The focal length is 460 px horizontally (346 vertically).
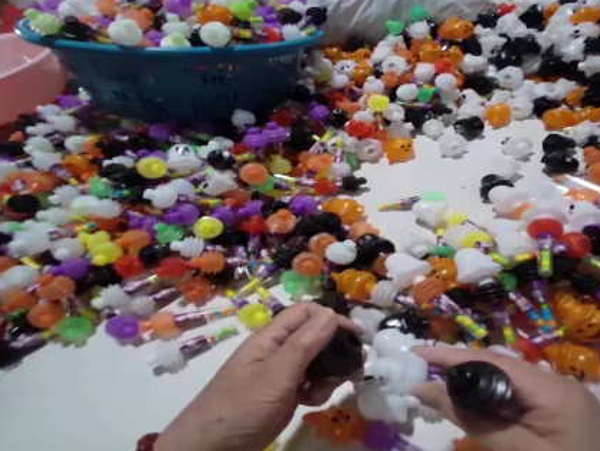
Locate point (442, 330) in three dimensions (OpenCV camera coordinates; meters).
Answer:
(0.129, 0.123, 0.394)

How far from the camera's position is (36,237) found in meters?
0.52

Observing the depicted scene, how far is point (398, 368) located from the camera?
253 millimetres

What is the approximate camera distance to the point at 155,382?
461 millimetres

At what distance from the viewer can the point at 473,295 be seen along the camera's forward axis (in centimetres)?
38.2

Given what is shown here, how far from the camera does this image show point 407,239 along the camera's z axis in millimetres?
486

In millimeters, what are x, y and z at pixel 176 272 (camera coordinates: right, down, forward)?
(-122, 63, 498)

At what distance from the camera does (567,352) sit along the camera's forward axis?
0.35m

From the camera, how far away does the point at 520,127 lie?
63.4 centimetres

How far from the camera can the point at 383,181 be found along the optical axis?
1.985 feet

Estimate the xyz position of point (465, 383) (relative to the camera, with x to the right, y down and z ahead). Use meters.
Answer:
(0.080, 0.099, 0.210)

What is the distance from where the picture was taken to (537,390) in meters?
0.22
